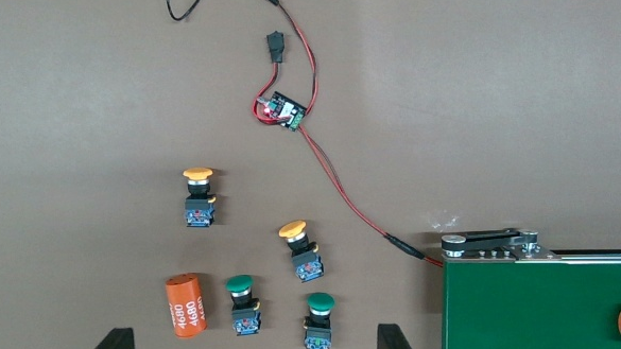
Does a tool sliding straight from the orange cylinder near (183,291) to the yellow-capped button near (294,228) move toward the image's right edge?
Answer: yes
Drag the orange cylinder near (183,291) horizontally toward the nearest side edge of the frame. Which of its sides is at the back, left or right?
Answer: right
